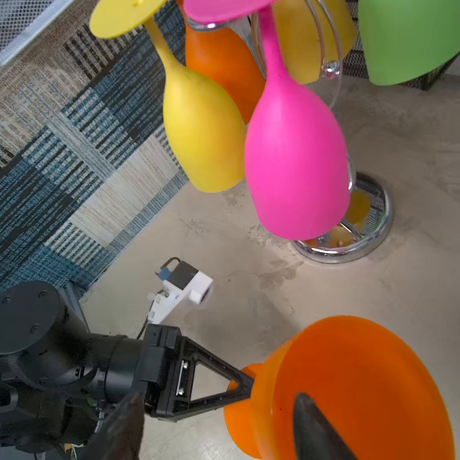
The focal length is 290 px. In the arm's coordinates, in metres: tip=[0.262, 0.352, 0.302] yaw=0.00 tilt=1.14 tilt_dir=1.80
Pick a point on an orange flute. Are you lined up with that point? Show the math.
Orange flute: pixel (219, 55)
Going straight down, the gripper lands at: (261, 428)
Error right in the picture ≈ -0.014 m
Error up in the picture ≈ 0.330 m
Picture right, in the arm's axes = (cos(yaw), sin(yaw)) = (cos(0.00), sin(0.00)) = (1.000, 0.000)
Picture up, in the arm's axes = (-sin(yaw), cos(yaw)) = (0.000, 1.000)
Move = error right × picture right + error up × picture up = -0.014 × (1.000, 0.000) + 0.330 × (0.000, 1.000) = (-0.014, 0.330) m
Goal = tip + move = (0.262, 0.352) + (-0.014, 0.330) = (0.248, 0.682) m
Length of the move = √((-0.014)² + 0.330²) = 0.330 m
Lined up (within 0.02 m)? 0.330 ≥ 0.02, so no
